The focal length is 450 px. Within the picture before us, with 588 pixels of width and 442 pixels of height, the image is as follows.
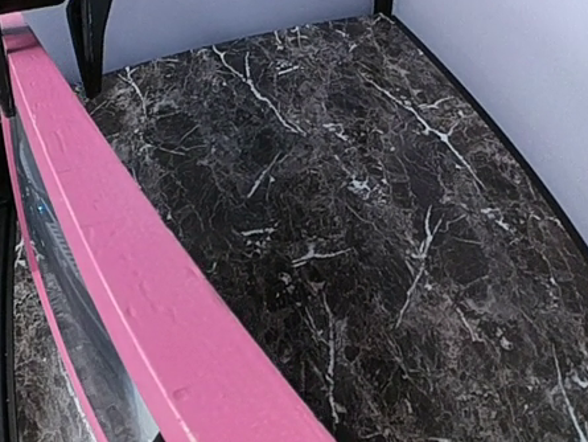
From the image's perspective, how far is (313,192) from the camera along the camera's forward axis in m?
0.569

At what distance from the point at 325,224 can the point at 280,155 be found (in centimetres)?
12.6

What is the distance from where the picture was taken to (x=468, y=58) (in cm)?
67.8

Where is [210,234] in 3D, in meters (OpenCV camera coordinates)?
(-0.099, 0.017, 0.533)

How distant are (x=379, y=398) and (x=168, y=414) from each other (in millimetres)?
386

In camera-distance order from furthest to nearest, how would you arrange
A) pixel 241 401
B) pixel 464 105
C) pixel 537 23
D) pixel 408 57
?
pixel 408 57, pixel 464 105, pixel 537 23, pixel 241 401

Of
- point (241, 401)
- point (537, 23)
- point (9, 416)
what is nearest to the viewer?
point (241, 401)

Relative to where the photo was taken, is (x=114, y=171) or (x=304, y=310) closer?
(x=114, y=171)

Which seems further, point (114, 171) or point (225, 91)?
point (225, 91)

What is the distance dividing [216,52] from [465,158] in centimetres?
46.0

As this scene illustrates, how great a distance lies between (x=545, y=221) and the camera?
0.540m

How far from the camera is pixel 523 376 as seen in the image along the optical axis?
0.426m

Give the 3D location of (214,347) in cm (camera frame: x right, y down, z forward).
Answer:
(-1.6, 2.5, 8.8)

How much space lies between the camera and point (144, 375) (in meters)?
0.083

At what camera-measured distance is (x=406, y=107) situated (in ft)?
2.180

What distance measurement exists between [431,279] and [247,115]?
0.353 metres

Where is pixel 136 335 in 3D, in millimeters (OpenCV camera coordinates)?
(-32, 24, 87)

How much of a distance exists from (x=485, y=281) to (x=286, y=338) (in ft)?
0.784

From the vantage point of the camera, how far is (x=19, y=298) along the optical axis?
476mm

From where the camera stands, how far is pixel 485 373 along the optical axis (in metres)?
0.430

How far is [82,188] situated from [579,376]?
0.518m

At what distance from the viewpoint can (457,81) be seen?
0.705 m

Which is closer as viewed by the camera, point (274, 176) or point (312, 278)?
point (312, 278)
